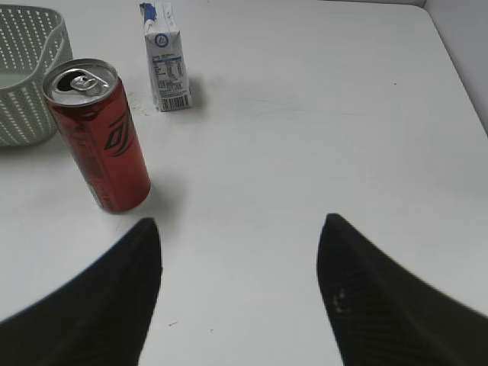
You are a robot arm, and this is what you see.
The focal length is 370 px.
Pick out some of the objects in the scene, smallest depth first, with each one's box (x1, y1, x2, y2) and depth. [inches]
red soda can: [43, 59, 150, 212], 10.3 in
white milk carton: [140, 2, 192, 111], 16.4 in
gray plastic basket: [0, 5, 72, 146], 17.9 in

